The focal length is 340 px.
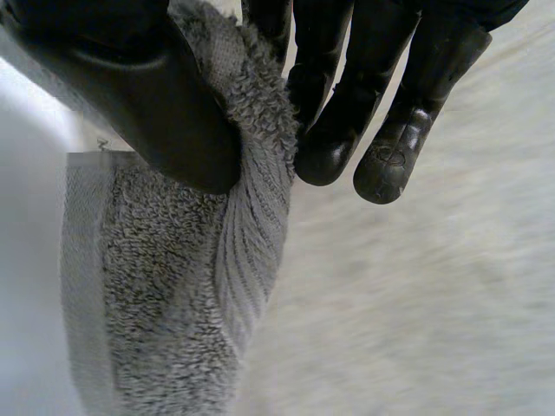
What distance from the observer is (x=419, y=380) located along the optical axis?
1.632 feet

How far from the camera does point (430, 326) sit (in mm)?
513

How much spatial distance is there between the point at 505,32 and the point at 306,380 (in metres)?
0.694

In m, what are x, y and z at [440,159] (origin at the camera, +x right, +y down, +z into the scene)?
(0.280, -0.078, 0.576)

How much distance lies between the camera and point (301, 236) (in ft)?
1.933

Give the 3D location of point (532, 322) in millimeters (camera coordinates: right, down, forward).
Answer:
(372, 170, 488)

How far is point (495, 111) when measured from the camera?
1.891 feet

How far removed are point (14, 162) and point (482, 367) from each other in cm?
77.4

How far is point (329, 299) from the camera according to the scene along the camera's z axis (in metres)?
0.552

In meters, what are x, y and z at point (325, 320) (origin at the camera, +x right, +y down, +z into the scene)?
(0.082, 0.184, 0.545)

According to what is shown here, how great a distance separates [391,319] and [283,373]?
19.0 cm

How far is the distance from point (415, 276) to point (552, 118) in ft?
1.133

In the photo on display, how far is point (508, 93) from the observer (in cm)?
58.0

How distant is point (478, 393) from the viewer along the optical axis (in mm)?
479

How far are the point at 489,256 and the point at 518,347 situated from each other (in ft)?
0.431

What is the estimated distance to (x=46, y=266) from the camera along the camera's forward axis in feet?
1.627

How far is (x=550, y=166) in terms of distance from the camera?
53.7 cm

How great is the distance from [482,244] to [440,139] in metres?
0.188
